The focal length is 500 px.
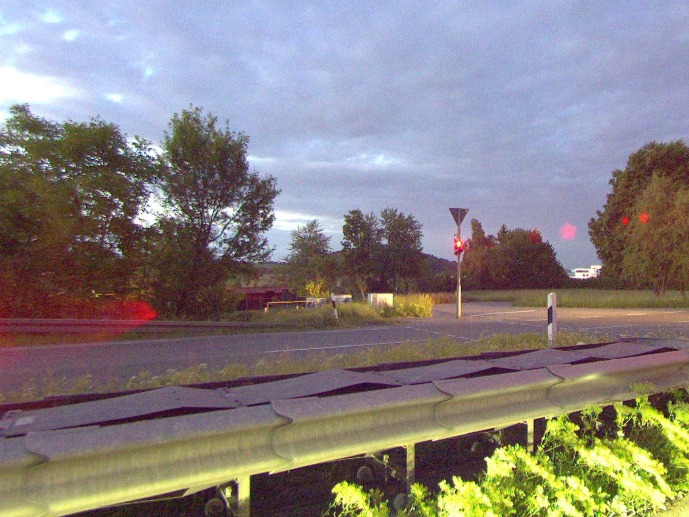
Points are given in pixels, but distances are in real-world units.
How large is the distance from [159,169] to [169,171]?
5.68 ft

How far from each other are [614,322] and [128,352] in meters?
14.9

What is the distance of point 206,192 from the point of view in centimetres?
1713

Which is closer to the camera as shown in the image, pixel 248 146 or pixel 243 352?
pixel 243 352

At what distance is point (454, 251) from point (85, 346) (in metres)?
13.4

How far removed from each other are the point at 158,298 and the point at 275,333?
488 cm

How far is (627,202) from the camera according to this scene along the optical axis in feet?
119

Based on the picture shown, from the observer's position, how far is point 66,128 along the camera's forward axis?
14.6 meters

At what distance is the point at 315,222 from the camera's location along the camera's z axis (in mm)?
76927

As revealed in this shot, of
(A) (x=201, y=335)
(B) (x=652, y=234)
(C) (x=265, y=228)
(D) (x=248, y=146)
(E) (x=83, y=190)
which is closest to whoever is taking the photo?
(A) (x=201, y=335)

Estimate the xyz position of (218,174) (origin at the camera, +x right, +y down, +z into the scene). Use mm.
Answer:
(-4126, -2650, 17055)

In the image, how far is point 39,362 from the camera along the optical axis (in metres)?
9.77

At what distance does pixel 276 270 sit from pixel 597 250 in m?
46.9

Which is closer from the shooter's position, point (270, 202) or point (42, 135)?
point (42, 135)

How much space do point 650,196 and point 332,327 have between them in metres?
27.3

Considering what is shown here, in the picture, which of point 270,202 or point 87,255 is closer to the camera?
point 87,255

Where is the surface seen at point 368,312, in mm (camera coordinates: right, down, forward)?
(907, 1926, 18453)

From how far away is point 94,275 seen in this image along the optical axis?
18387 millimetres

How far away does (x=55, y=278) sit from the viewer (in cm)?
1655

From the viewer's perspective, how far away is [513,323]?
16704mm

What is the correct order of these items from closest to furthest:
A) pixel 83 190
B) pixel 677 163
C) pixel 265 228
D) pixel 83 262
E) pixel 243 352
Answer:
pixel 243 352 < pixel 83 190 < pixel 83 262 < pixel 265 228 < pixel 677 163

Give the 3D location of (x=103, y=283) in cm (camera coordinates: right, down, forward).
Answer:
(-759, 78, 1675)

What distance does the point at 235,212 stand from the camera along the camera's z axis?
59.7ft
